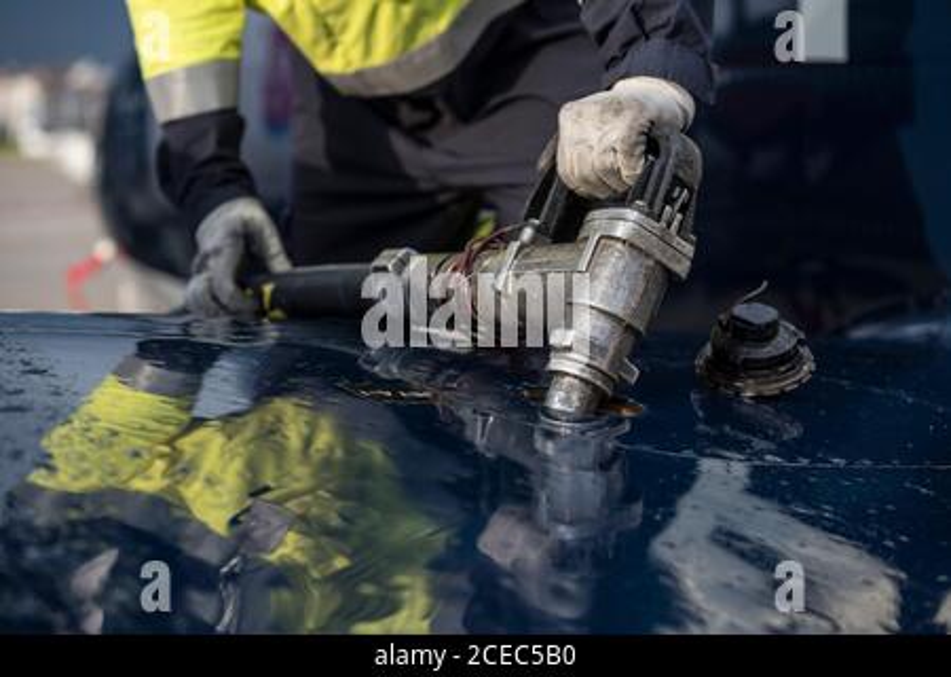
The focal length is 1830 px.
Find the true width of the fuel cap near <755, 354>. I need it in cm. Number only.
10.2
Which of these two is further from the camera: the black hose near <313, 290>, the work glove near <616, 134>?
black hose
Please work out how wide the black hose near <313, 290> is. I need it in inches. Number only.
2.0
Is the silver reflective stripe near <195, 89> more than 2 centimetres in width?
Yes
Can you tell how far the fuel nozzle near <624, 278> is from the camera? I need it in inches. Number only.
60.1
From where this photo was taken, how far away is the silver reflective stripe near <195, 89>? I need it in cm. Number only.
215.4
